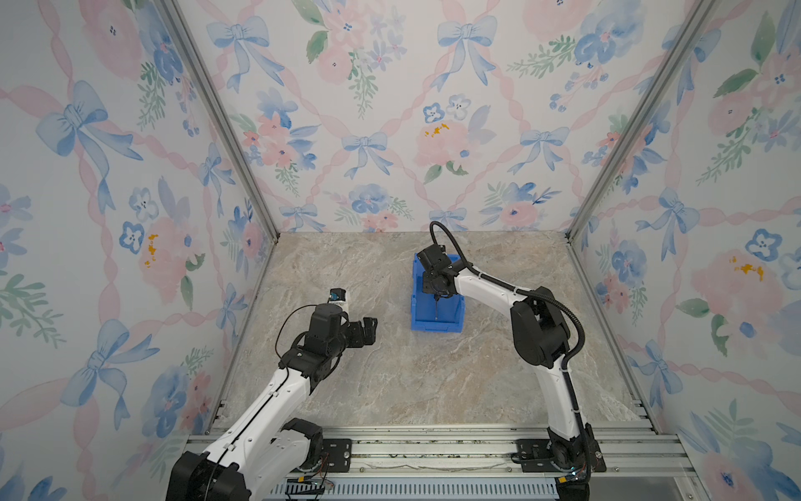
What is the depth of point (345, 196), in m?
1.13
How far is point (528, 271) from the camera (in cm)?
111.5
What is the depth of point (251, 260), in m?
1.11
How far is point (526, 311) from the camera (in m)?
0.57
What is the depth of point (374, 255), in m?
1.16
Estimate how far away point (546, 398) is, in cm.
64.2
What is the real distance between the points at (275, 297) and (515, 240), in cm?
90.3
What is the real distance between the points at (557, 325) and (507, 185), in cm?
64.6
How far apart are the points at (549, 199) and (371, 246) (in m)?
0.68
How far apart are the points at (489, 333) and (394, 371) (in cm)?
31.2
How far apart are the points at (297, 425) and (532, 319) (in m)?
0.54
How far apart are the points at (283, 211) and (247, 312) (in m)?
0.39
